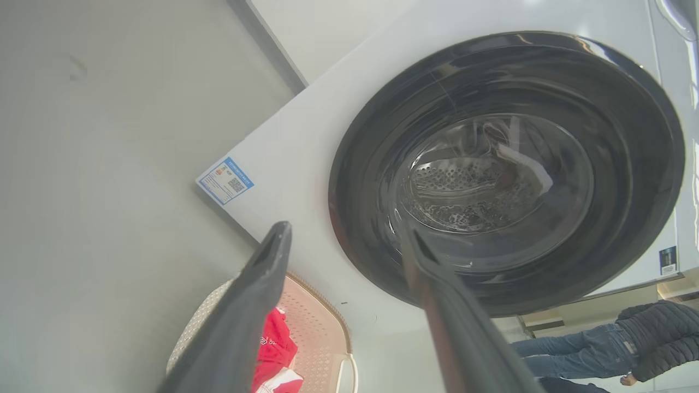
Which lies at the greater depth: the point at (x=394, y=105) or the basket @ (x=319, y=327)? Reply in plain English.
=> Between the point at (x=394, y=105) and the basket @ (x=319, y=327), the object deeper in the scene is the basket @ (x=319, y=327).
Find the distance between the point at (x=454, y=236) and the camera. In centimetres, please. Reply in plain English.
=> The z-distance from the camera to the point at (x=454, y=236) is 50.9 cm.
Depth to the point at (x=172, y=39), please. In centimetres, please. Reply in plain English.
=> Along the camera's viewing axis, the point at (x=172, y=39) is 68.3 cm out.
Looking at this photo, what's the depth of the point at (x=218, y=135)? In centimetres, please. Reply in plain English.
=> The photo places the point at (x=218, y=135) at a depth of 68.5 cm.
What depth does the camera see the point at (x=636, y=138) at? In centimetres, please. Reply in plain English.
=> The distance from the camera to the point at (x=636, y=138) is 30.1 cm.
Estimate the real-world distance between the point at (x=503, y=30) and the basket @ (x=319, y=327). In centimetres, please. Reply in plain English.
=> The estimated distance from the basket @ (x=319, y=327) to the point at (x=503, y=30) is 58.4 cm.
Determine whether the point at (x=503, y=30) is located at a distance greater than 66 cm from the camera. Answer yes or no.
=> No.
